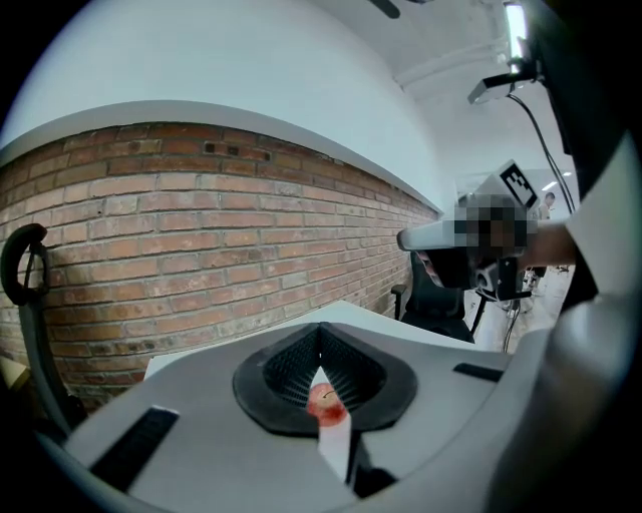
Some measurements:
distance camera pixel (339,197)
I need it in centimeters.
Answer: about 69 cm
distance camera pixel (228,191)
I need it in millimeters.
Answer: about 397 mm
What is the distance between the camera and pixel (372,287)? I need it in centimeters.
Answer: about 92 cm
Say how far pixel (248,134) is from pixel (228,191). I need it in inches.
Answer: about 9 in
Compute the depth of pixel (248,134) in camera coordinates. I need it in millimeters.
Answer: about 402 mm
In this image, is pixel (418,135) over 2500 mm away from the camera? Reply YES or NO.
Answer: NO
